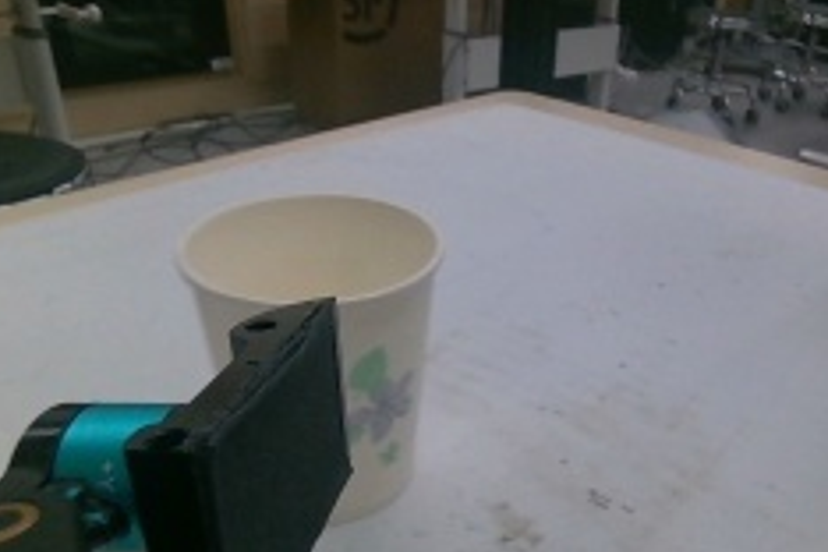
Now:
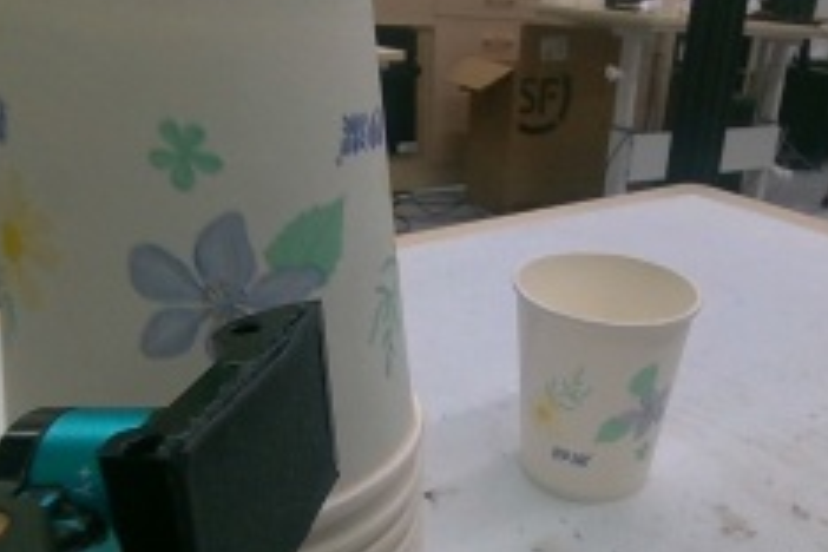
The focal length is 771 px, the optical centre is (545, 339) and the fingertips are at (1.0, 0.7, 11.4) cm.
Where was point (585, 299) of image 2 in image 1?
[286, 269]
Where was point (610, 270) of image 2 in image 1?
[330, 223]
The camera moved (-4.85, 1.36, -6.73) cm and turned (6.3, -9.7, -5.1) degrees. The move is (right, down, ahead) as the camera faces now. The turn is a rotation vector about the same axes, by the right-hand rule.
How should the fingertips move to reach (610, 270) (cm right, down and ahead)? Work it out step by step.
Same point in image 1: (330, 223)
Lens distortion: small
Corrected for the turn = (330, 223) rotated by (-6.3, 9.7, 5.1) degrees = (474, 299)
Shift in x = 474 - 610 = -136 px
Pixels from centre = 474 - 545 = -71 px
Depth = (focal length · move right - pixels from centre · move ahead) / shift = (771 · (-4.85) - (-71) · (-6.73)) / (-136) = (-3739.35 - 477.83) / (-136) = -4217.18 / (-136) = 31.0 cm
Right of the camera = (x - centre x) · depth / focal length = (610 - 545) · 31.0 / 771 = 2.6 cm
Down from the camera = (y - centre y) · depth / focal length = (270 - 339) · 31.0 / 771 = -2.8 cm
From the fingertips = (right, down, depth) - fingertips = (2.6, -2.8, 31.0) - (1.0, 0.7, 11.4) = (1.6, -3.5, 19.6) cm
If I closed now, would that point be between the fingertips? no
